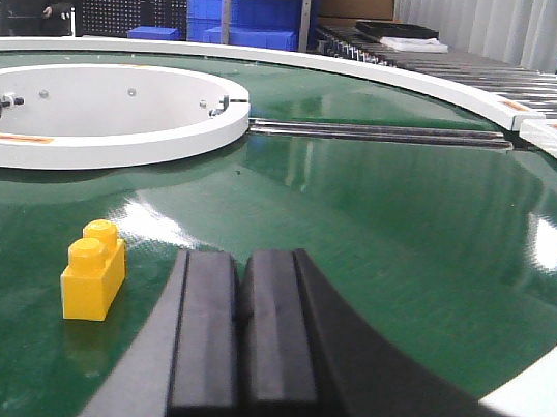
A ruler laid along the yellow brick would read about 7.9 centimetres.
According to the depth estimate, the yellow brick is 39.1 centimetres from the camera.
